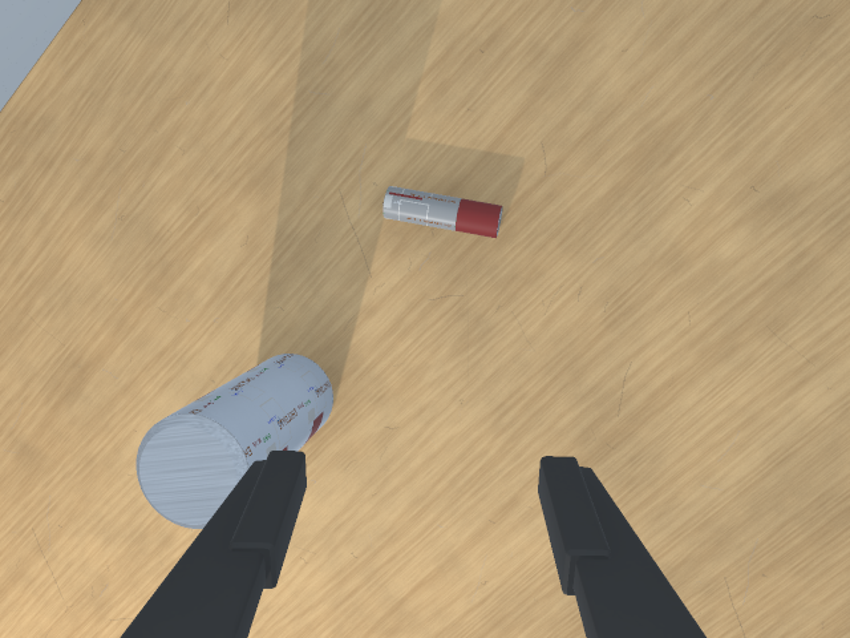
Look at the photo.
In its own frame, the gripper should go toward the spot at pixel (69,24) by 21.8 cm to the left and 8.6 cm up.
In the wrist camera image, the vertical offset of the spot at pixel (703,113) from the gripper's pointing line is 3.8 cm up.
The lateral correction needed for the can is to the left.
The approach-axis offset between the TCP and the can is 16.7 cm.
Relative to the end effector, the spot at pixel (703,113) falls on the right.
